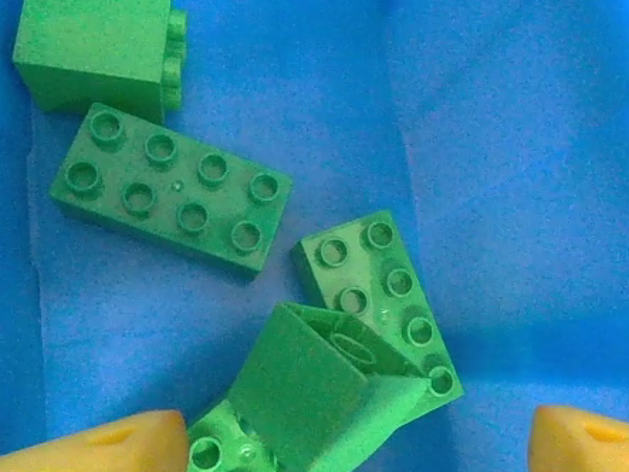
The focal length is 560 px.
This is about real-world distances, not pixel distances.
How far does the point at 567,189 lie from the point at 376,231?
0.065 meters

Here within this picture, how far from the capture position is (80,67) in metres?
0.155

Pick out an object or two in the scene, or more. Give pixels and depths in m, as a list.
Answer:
- bin [526, 101]: 0.138 m

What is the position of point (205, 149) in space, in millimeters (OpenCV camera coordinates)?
(-33, -26, 170)

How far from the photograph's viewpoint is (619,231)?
0.112 metres

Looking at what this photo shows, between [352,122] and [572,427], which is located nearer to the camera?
[572,427]

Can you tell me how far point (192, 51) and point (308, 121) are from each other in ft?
0.154

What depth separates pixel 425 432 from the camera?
184 mm

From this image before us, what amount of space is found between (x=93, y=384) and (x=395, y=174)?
120 millimetres

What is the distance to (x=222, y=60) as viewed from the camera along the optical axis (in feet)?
0.647

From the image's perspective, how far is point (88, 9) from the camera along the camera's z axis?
15.9 cm

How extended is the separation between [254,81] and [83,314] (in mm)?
96

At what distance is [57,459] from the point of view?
75 millimetres

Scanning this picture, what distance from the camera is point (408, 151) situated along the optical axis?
202mm

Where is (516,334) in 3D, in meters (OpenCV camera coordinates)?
(0.055, 0.027, 0.150)

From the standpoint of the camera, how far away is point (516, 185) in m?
0.144

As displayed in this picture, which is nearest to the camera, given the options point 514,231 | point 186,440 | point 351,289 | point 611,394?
point 186,440

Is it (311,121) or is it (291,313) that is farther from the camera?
(311,121)
